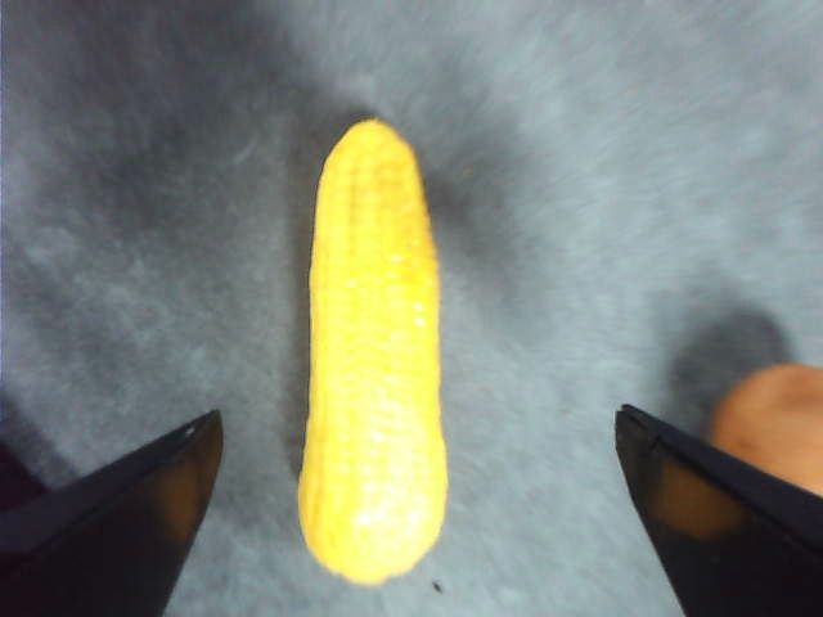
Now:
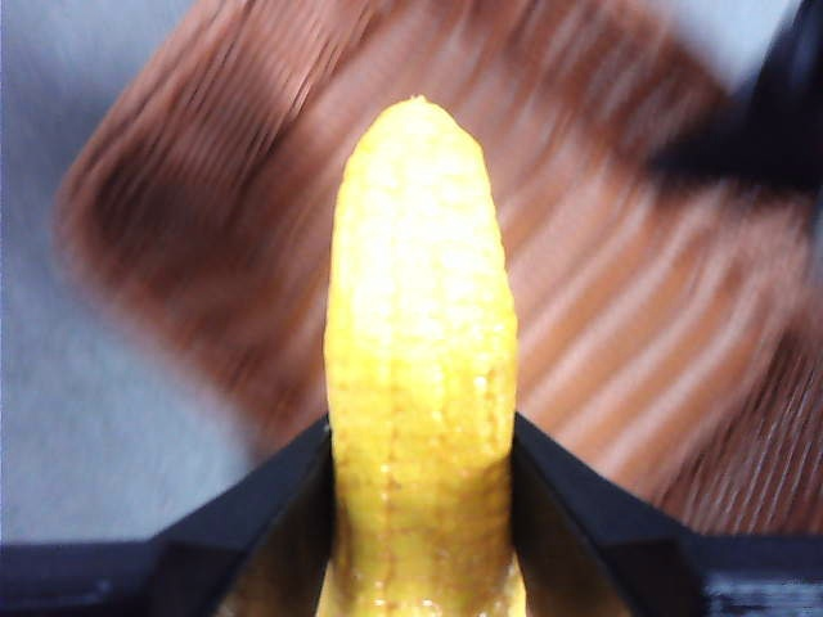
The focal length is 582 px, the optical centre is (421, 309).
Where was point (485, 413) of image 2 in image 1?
moved
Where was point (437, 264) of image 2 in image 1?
moved
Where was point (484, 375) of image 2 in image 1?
moved
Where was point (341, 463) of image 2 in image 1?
moved
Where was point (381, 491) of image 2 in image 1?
moved
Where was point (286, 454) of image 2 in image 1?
on the gripper
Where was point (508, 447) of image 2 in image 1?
moved
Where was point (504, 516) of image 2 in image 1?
moved
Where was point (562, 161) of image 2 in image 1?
out of view
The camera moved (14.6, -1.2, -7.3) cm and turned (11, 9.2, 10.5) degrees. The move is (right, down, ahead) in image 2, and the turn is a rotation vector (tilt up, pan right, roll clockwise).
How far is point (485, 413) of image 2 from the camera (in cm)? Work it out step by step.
In image 1: it moved, so can't triangulate
Estimated depth ≈ 10.0 cm
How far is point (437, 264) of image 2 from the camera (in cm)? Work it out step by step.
In image 1: it moved, so can't triangulate
Estimated depth ≈ 10.2 cm
